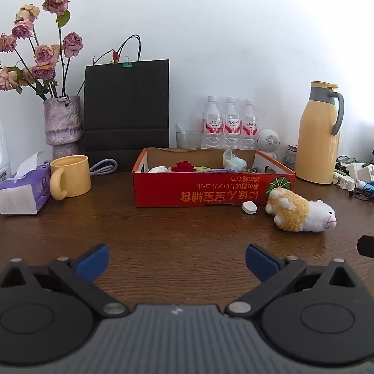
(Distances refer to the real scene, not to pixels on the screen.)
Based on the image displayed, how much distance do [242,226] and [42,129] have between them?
0.759 meters

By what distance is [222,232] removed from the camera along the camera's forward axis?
1.106 ft

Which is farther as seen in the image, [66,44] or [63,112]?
[63,112]

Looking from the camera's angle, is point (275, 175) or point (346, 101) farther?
point (346, 101)

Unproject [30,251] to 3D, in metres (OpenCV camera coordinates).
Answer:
(-0.240, 0.098, 0.255)

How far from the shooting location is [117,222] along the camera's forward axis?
35.6 centimetres

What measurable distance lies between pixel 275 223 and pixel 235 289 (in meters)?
0.161

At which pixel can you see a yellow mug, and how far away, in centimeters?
(70, 175), 42.6 centimeters

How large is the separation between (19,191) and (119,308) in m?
0.406

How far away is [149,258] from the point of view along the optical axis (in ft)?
0.899

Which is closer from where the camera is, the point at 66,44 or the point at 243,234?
the point at 243,234

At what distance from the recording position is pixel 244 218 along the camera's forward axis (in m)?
0.384

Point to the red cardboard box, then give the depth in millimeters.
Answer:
(207,192), 408 millimeters

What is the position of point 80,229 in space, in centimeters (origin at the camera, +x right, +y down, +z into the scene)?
(-18.0, 7.0, 32.9)

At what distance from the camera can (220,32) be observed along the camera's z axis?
59.8cm

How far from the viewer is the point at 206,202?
0.417 meters

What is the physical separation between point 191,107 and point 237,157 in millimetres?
252

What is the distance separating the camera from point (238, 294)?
0.217 metres

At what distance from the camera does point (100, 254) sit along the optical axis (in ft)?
0.385
